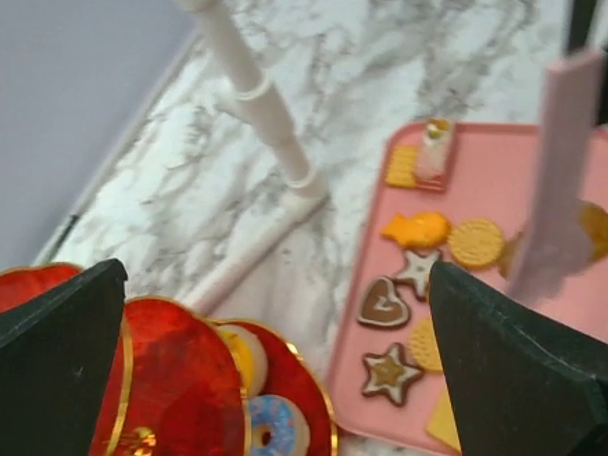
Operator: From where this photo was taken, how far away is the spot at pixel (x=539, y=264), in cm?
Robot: 22.9 cm
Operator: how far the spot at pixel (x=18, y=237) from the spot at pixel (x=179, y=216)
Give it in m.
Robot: 0.205 m
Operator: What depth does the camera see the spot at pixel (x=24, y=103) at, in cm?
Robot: 60.9 cm
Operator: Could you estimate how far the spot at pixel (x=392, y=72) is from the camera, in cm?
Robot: 61.5 cm
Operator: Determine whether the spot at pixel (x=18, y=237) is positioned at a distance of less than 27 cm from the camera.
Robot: no
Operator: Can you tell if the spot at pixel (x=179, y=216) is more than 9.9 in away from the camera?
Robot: yes
